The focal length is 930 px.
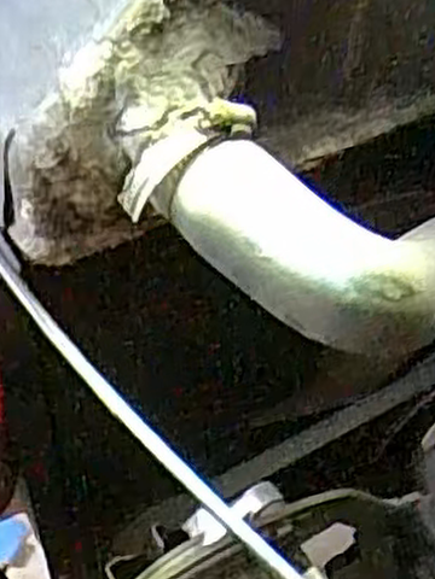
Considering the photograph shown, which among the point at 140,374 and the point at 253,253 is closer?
the point at 253,253

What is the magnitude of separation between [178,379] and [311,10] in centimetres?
23.1

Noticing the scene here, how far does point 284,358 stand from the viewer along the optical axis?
56.8 centimetres

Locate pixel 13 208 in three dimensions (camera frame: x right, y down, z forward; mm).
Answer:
(-88, -34, 422)

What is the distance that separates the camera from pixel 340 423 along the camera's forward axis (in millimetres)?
578

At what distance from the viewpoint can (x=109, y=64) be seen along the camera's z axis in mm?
388

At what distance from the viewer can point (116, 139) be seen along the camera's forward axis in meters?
0.403

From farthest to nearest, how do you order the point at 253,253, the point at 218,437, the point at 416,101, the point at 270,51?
the point at 218,437
the point at 416,101
the point at 270,51
the point at 253,253

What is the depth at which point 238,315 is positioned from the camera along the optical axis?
0.548 metres

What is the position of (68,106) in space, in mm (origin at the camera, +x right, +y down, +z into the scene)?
(-59, -72, 395)

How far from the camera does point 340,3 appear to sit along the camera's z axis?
442mm

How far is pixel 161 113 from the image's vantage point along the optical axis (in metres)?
0.398

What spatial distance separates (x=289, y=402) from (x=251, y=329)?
0.195 ft

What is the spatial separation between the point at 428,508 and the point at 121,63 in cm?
30.2

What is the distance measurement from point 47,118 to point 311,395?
261 millimetres

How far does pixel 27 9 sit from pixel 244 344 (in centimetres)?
22.2

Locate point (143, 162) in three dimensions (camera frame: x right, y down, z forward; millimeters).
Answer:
(-29, -50, 390)

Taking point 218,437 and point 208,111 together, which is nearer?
point 208,111

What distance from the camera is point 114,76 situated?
0.389 m

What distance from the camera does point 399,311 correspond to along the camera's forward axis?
15.32 inches

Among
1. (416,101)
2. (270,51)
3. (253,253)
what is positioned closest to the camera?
(253,253)

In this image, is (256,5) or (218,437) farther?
(218,437)
